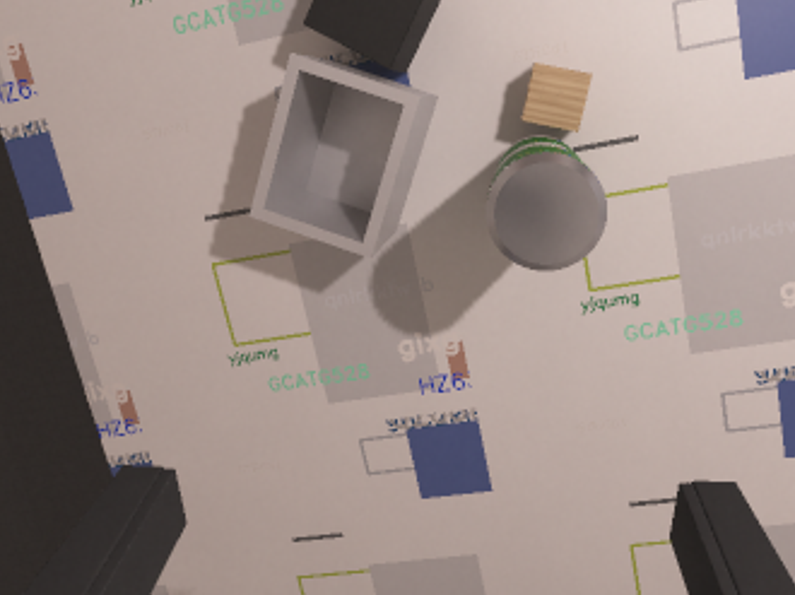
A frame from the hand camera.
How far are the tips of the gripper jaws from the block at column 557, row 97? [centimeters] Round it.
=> 30 centimetres
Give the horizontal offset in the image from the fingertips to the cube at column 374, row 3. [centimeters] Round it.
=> 5 centimetres left
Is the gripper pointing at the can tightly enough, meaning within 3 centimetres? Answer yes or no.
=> no
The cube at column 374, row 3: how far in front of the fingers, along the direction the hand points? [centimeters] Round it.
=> 29 centimetres
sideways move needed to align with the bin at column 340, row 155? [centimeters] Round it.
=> 8 centimetres left
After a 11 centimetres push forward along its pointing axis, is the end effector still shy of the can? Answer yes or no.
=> yes
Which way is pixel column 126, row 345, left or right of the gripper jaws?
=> left
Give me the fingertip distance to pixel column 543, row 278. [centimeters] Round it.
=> 32 centimetres
